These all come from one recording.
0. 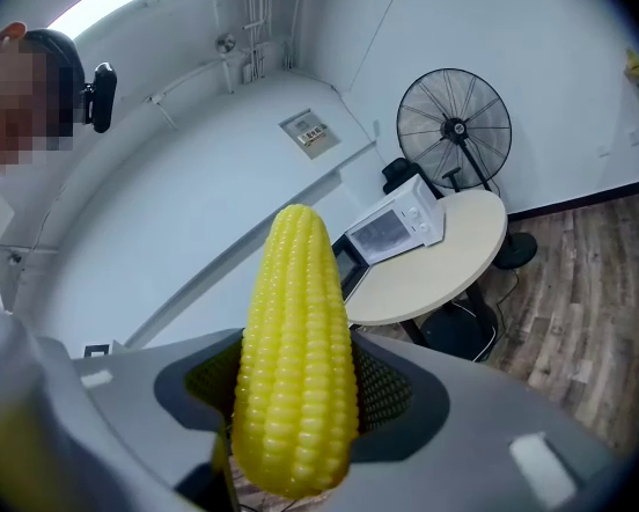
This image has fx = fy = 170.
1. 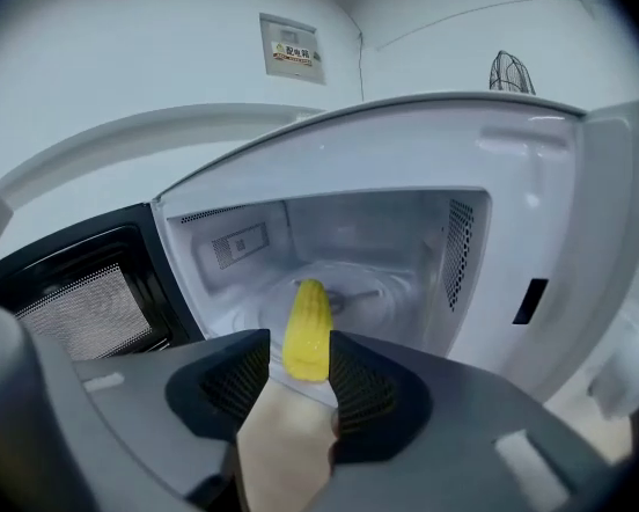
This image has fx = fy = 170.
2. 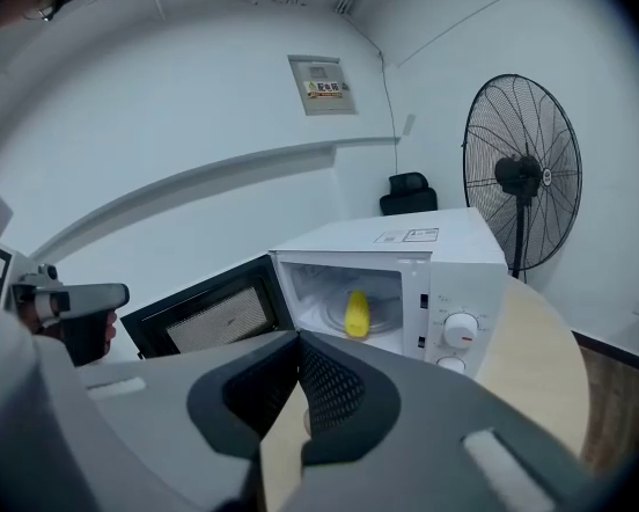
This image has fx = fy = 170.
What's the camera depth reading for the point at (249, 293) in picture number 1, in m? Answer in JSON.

{"result_m": 0.32}

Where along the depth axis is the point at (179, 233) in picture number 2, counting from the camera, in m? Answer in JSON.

{"result_m": 0.96}

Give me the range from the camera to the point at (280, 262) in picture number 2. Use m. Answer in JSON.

{"result_m": 0.42}

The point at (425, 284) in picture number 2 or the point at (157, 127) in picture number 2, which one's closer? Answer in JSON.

{"result": "point at (425, 284) in picture number 2"}

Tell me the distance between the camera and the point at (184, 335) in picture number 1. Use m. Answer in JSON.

{"result_m": 0.22}

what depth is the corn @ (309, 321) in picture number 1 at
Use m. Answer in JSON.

{"result_m": 0.17}

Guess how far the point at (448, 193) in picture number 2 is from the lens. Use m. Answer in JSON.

{"result_m": 1.22}

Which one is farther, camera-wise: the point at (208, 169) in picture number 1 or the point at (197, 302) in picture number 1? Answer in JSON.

{"result": "point at (197, 302) in picture number 1"}

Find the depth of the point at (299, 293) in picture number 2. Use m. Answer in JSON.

{"result_m": 0.49}

